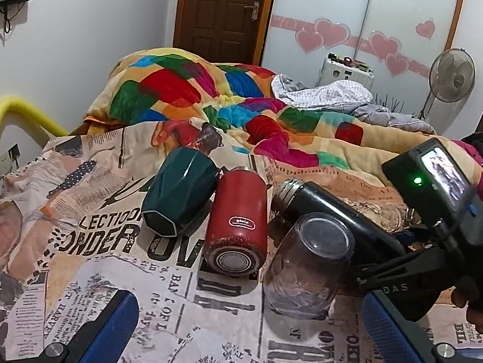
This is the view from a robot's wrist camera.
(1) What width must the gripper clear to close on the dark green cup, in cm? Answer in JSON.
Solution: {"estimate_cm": 6}
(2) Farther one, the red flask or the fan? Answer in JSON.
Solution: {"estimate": "fan"}
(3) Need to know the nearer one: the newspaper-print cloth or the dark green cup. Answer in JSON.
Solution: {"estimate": "newspaper-print cloth"}
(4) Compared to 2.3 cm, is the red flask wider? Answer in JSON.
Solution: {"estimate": true}
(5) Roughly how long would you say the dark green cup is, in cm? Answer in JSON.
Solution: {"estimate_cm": 10}
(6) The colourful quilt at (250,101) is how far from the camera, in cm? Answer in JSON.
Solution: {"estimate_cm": 83}
